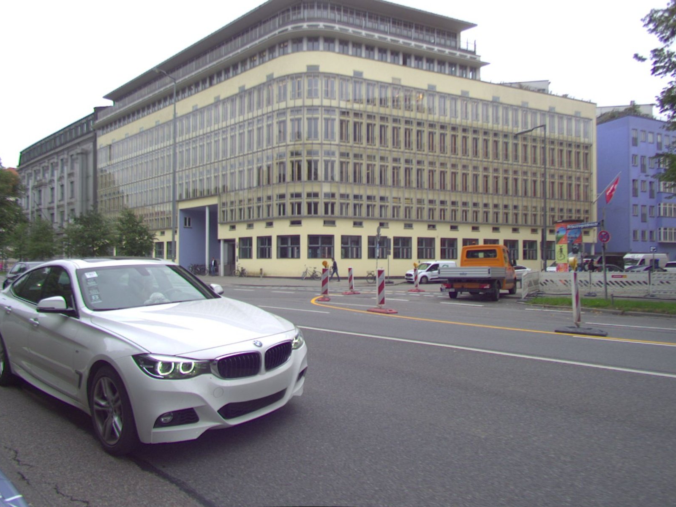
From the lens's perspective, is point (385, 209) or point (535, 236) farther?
point (535, 236)

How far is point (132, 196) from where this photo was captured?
50.4 meters

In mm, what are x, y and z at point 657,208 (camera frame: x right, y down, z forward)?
(37454, -5099, 51942)

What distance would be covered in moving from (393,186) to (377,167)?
2.25 metres

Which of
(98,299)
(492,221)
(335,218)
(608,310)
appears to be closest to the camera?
(98,299)

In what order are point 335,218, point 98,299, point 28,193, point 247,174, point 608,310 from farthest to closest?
point 28,193 > point 247,174 > point 335,218 > point 608,310 > point 98,299

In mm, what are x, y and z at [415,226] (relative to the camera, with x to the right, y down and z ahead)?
(6920, -2316, 38068)

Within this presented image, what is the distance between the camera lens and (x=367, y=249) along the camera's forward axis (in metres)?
36.0

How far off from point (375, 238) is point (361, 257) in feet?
7.19

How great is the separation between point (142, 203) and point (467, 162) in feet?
121

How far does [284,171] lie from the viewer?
34.6m

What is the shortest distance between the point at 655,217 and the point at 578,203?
1305 cm

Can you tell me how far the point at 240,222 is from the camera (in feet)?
124

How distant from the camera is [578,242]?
82.0ft

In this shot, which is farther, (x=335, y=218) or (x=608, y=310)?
(x=335, y=218)

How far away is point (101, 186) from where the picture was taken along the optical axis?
56340 mm

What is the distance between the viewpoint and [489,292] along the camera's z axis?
1693cm

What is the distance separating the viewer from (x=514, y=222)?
141 ft

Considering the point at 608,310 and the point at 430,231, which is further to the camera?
the point at 430,231

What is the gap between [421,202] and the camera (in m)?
38.4

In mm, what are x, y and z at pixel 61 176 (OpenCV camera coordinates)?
(-44798, -12053, 65593)

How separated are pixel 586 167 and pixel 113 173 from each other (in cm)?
5705

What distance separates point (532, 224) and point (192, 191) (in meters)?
34.7
